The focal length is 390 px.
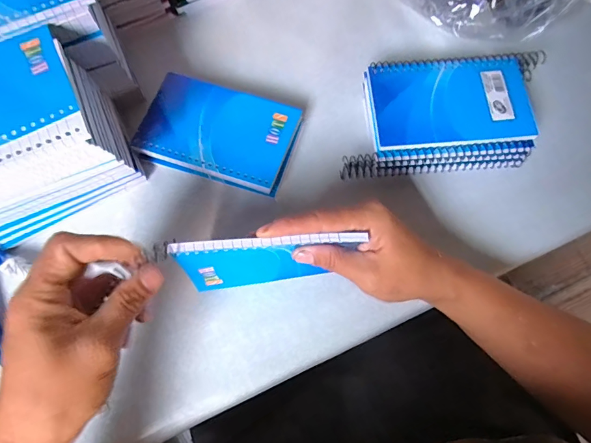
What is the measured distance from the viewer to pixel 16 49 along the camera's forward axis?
26.8 centimetres

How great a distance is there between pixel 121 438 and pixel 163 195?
0.634 ft

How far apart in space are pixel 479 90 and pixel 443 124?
47mm

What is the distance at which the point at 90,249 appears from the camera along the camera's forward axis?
22.9cm

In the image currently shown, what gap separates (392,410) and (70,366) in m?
0.302

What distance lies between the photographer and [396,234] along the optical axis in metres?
0.261

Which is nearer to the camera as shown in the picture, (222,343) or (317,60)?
(222,343)

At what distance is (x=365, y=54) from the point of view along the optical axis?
397 mm

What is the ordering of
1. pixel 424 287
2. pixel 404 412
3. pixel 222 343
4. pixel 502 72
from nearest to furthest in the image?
pixel 424 287 < pixel 222 343 < pixel 502 72 < pixel 404 412

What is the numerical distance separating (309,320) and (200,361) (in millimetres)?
92

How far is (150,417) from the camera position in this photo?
0.293m

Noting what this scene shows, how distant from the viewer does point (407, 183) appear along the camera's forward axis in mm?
350

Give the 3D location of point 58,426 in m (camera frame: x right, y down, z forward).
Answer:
(-0.122, 0.105, 0.202)

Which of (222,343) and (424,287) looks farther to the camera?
(222,343)

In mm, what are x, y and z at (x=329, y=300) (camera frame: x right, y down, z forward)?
(27, 64, 318)

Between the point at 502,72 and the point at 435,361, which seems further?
the point at 435,361

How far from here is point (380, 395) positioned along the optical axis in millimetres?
393

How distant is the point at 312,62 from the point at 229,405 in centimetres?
32.2

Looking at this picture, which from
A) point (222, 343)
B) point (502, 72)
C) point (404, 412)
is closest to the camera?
point (222, 343)

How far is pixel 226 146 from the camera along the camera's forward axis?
13.37 inches

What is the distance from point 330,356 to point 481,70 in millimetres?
278

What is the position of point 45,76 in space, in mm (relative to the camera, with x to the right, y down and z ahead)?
(-168, -97, 264)

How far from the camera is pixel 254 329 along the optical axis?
314 millimetres
